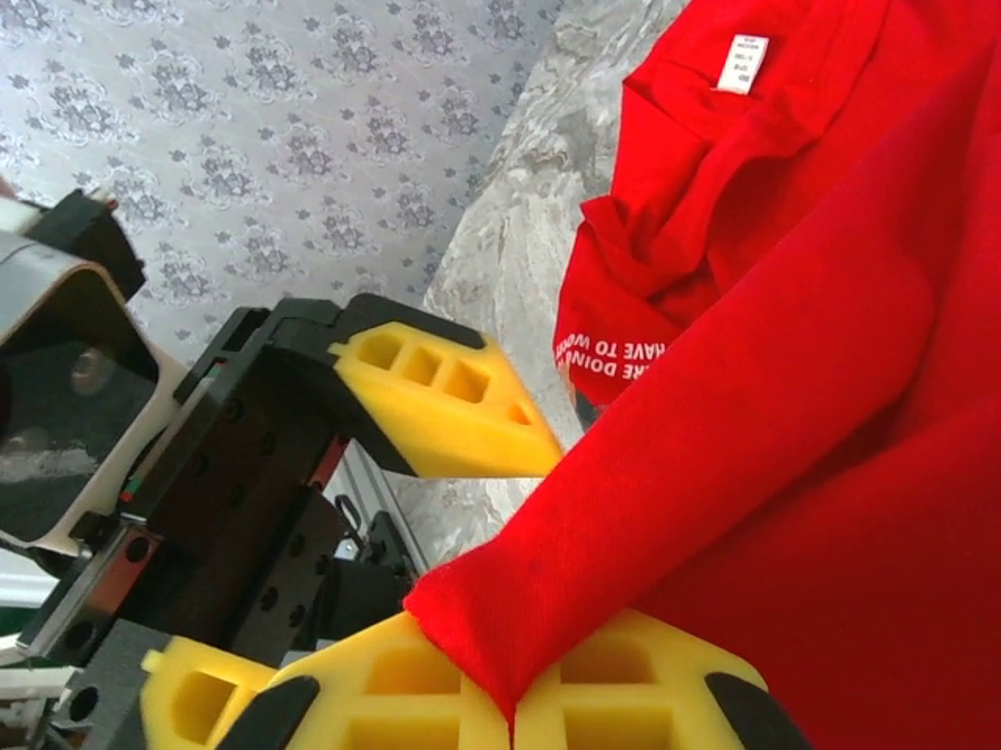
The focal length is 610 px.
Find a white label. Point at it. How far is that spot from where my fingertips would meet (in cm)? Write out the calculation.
Where the fingertips would meet: at (509, 606), depth ≈ 9.3 cm
White label: at (742, 64), depth ≈ 36.4 cm
Ahead = object depth − fingertip depth = 36.4 − 9.3 = 27.1 cm
Right of the fingertips ≈ 14.3 cm
Down from the fingertips ≈ -22.3 cm
Distance = √(ahead² + right² + down²) = √(27.1² + 14.3² + (-22.3)²) = 37.9 cm
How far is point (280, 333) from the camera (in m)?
0.163
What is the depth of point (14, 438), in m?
0.108
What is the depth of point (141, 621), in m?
0.139
